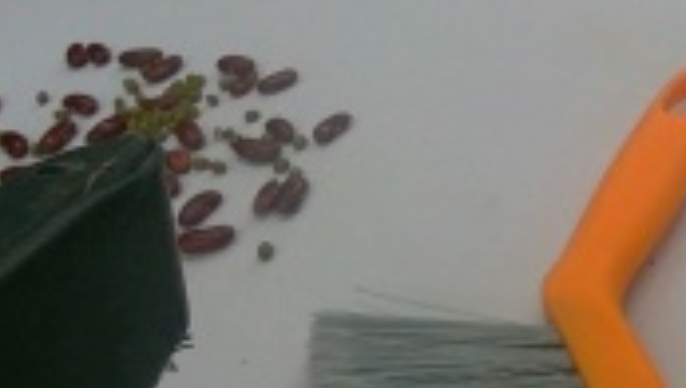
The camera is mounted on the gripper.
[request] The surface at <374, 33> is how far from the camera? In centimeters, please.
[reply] roughly 34.7 cm
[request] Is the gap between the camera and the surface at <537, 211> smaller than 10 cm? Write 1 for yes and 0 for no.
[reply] 0
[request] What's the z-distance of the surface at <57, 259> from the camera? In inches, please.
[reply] roughly 2.9 in
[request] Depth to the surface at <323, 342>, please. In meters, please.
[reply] roughly 0.227 m
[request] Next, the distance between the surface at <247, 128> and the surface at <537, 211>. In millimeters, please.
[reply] roughly 116 mm
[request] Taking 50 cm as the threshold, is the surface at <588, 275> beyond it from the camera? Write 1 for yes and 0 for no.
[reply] 0
